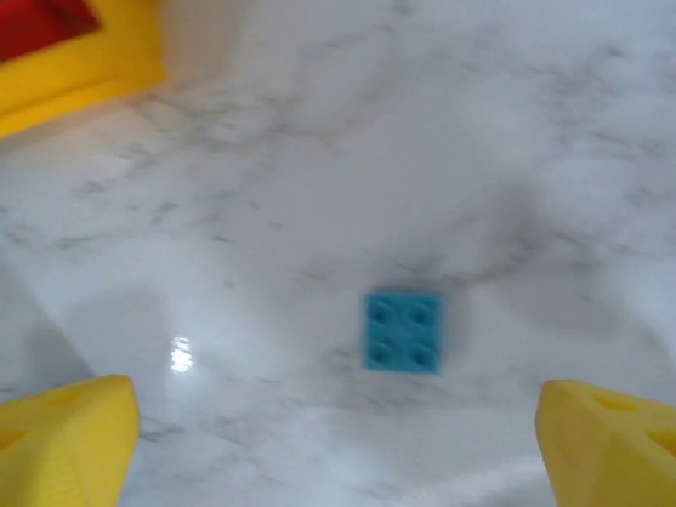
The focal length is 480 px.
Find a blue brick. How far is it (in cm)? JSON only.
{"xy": [401, 319], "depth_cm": 19.1}
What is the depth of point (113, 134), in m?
0.245
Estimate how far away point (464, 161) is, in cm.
20.9
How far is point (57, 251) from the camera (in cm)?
24.9
